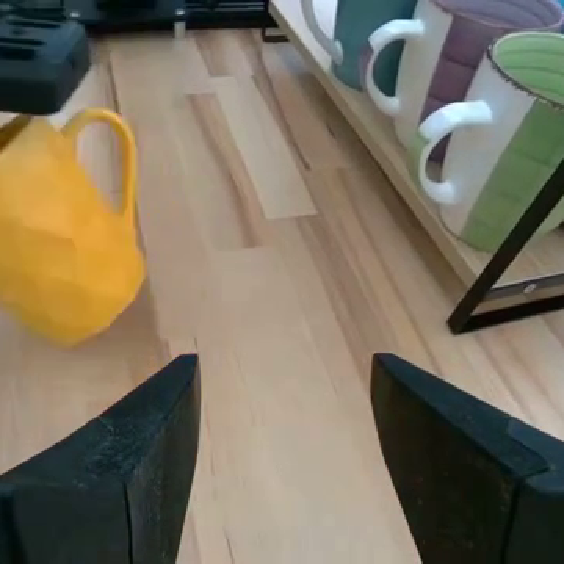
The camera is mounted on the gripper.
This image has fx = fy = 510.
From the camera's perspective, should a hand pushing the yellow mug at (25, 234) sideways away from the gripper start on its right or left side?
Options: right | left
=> right
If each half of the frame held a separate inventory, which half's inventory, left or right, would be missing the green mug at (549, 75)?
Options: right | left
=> left
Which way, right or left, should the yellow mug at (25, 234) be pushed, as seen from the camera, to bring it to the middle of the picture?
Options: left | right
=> right
